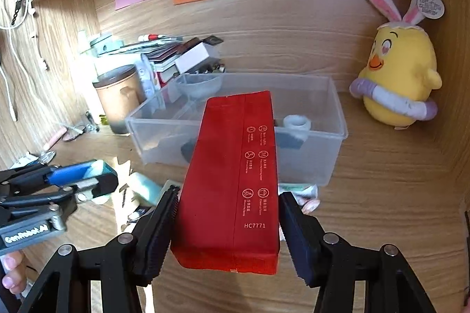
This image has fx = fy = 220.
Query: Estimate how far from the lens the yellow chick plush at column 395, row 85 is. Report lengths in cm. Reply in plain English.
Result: The yellow chick plush at column 395, row 85 has a depth from the camera of 22.6 cm.
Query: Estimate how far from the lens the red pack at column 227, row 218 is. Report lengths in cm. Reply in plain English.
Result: The red pack at column 227, row 218 has a depth from the camera of 10.0 cm.
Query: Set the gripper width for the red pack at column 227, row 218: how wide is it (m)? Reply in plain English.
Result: The span of the red pack at column 227, row 218 from edge to edge is 0.051 m.
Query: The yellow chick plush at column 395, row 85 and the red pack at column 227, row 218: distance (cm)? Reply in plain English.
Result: Measured point to point, the yellow chick plush at column 395, row 85 and the red pack at column 227, row 218 are 29.5 cm apart.
